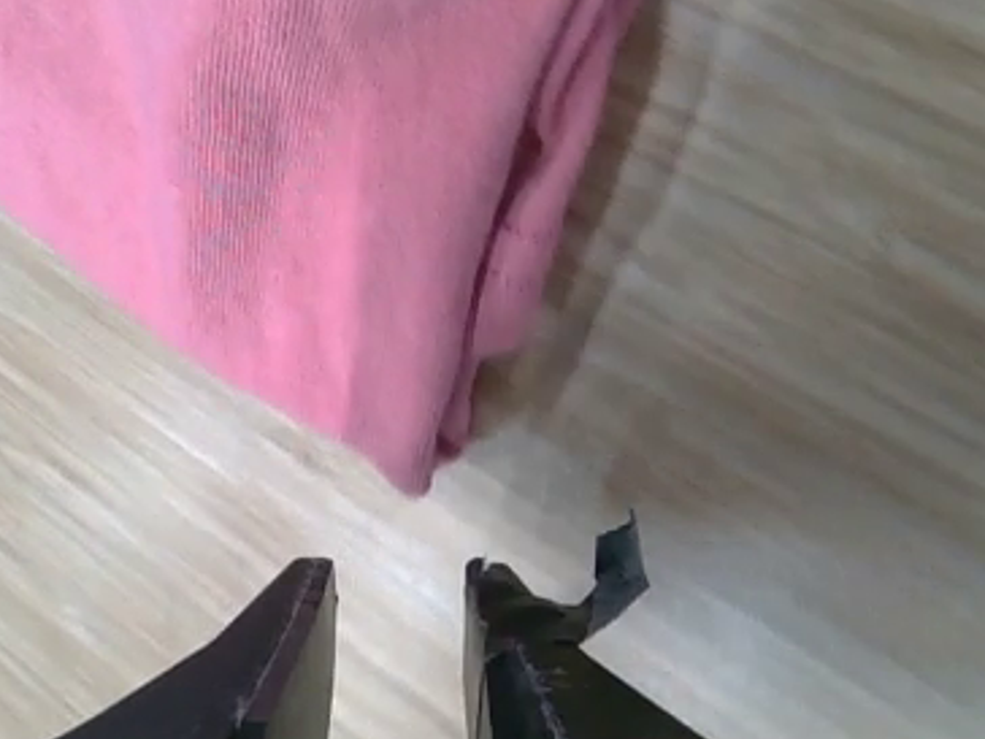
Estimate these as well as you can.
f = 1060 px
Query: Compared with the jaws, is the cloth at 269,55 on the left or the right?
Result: Left, as far as I can tell.
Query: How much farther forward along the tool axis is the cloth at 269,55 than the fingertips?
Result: Estimated 28 mm.
